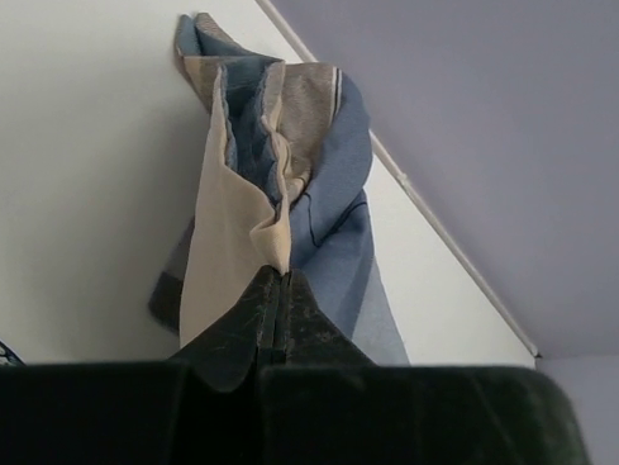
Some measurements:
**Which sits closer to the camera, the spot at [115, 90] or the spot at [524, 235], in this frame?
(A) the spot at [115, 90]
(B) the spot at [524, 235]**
(A) the spot at [115, 90]

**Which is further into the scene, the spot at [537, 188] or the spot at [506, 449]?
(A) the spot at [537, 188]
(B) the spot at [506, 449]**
(A) the spot at [537, 188]

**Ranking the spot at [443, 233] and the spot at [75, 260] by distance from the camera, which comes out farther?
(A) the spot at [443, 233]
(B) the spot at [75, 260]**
(A) the spot at [443, 233]

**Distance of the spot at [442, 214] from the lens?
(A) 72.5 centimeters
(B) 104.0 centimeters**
(A) 72.5 centimeters

